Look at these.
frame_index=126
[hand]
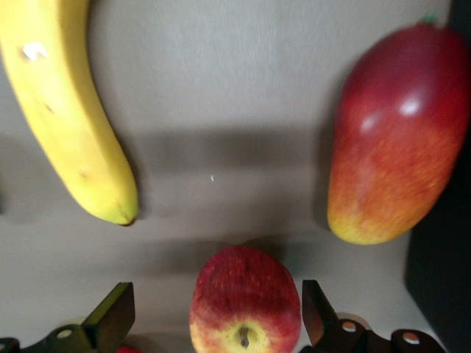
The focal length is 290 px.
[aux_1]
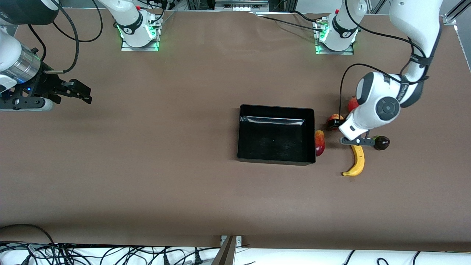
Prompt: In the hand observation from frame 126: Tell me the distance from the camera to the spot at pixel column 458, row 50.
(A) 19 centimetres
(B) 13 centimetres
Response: (B)

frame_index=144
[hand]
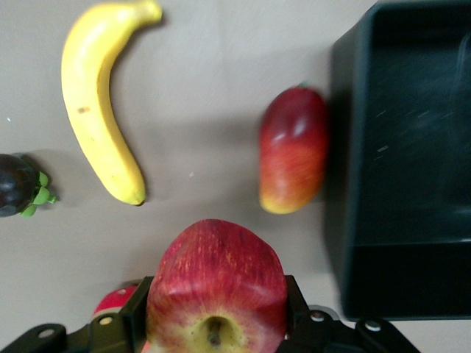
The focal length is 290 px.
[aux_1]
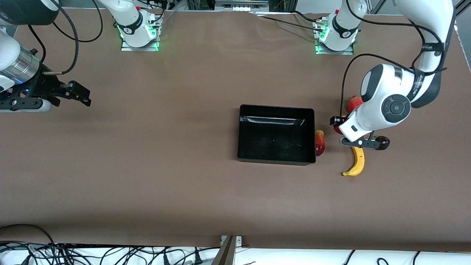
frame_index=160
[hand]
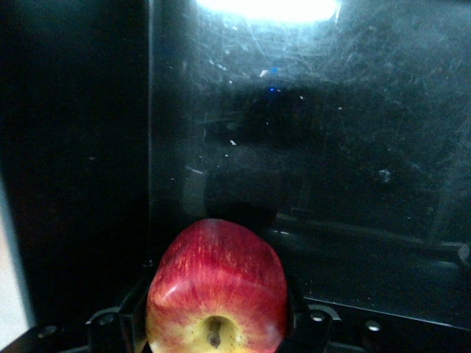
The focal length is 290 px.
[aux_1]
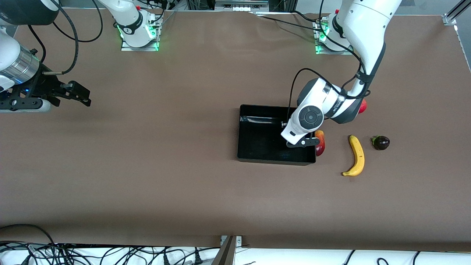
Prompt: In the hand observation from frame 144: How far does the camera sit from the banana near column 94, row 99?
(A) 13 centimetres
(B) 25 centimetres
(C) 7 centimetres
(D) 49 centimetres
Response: (B)

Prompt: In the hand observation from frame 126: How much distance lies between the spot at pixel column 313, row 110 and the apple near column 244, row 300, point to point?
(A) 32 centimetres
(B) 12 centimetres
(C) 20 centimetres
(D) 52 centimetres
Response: (B)

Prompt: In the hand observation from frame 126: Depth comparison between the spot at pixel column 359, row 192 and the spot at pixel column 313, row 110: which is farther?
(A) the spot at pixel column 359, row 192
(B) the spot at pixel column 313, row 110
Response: (B)

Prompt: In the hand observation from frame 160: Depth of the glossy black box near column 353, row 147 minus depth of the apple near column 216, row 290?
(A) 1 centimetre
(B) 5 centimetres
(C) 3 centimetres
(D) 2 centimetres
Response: (B)

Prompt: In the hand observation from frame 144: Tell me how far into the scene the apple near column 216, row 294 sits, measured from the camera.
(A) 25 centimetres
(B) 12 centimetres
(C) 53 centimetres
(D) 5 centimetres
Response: (B)

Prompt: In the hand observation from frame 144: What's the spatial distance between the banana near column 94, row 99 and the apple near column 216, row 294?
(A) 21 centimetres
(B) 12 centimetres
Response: (A)

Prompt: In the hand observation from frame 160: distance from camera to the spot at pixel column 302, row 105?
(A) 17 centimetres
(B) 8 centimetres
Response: (A)

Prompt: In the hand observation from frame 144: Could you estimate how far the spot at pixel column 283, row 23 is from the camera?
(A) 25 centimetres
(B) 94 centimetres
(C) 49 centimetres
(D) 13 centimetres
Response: (A)

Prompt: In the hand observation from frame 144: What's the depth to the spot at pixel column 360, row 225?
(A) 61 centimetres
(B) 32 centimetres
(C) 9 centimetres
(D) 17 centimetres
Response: (B)

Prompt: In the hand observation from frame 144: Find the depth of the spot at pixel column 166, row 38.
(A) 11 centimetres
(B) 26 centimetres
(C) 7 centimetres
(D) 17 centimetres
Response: (B)

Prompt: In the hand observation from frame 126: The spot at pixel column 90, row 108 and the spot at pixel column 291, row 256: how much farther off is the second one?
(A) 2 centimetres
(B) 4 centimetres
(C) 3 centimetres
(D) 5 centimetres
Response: (D)

